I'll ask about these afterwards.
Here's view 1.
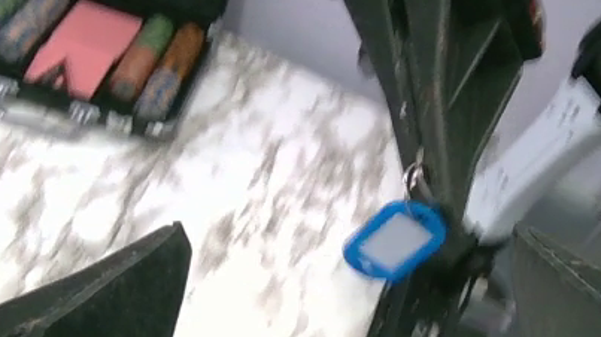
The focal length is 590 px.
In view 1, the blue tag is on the right.
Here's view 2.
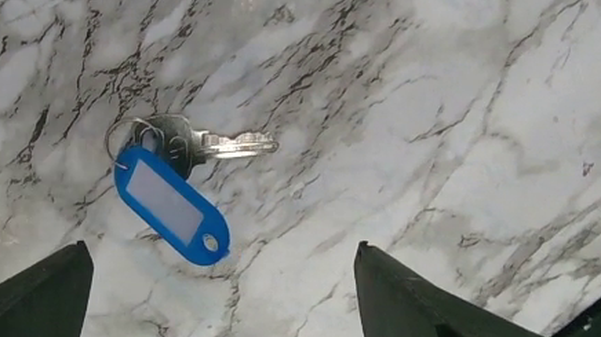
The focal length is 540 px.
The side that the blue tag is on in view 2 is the left.
